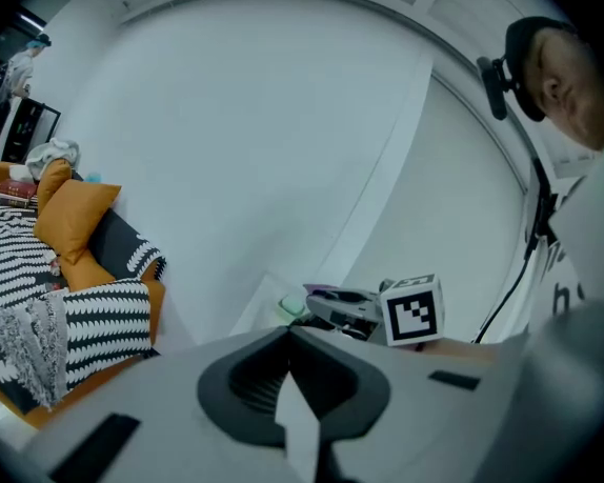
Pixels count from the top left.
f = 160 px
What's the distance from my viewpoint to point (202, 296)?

50.9 centimeters from the camera.

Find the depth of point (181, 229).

49.5 centimeters from the camera.

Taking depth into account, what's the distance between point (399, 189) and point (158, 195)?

Just about 107.0 centimeters.

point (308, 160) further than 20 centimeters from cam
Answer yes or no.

Yes

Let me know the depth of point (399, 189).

It's about 70.5 centimeters away.

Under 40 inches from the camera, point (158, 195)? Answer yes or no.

Yes

